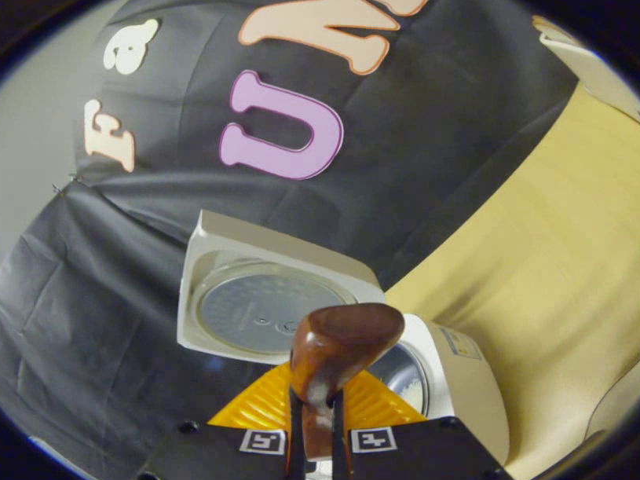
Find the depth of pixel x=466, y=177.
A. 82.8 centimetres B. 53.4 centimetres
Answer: B.
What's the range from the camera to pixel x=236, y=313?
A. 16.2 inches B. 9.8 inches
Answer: B.
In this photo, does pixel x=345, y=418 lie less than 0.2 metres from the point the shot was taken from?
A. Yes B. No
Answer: A.
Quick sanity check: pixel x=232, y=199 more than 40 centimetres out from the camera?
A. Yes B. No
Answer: A.
